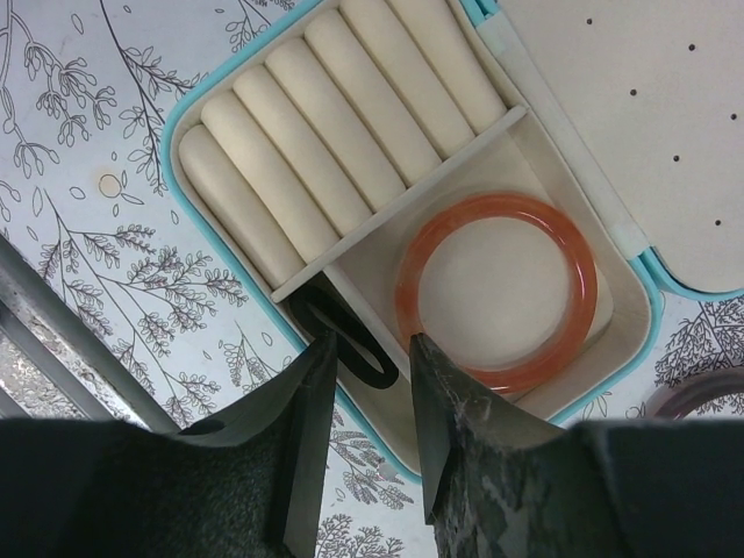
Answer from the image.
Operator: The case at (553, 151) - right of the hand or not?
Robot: Yep
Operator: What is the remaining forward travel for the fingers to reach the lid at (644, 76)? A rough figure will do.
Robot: 0.06 meters from the fingertips.
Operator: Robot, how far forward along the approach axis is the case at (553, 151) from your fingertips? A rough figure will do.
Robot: About 0.04 meters, forward only.
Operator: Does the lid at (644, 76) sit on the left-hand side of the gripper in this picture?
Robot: Nope
